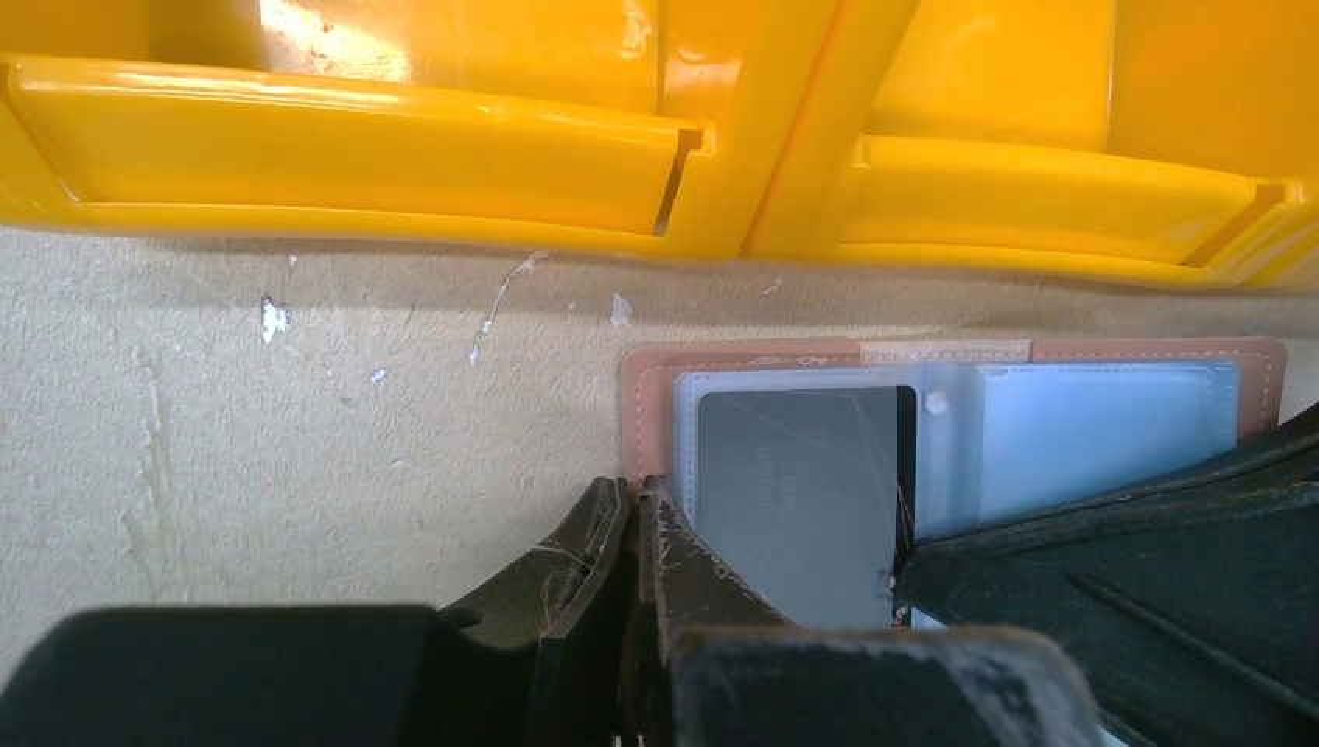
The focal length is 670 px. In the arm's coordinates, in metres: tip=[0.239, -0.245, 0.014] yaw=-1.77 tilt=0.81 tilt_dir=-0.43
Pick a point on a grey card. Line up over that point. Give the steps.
Grey card: pixel (803, 467)
Spot straight below the gripper: (629, 487)
Gap right in the image ≈ 0.040 m
Gap up in the image ≈ 0.004 m
Image right, in the arm's axes = (cos(yaw), sin(yaw)) = (cos(-1.77), sin(-1.77)) = (-0.198, -0.980)
Image up, in the arm's axes = (-sin(yaw), cos(yaw)) = (0.980, -0.198)
Move = gap right × image right + gap up × image up = 0.040 × (-0.198, -0.980) + 0.004 × (0.980, -0.198) = (-0.004, -0.040) m
Goal = tip + move = (0.239, -0.245) + (-0.004, -0.040) = (0.235, -0.285) m
Length of the move = √((-0.004)² + (-0.040)²) = 0.040 m
Lined up before moving (within 0.02 m)? 0.040 ≥ 0.02, so no
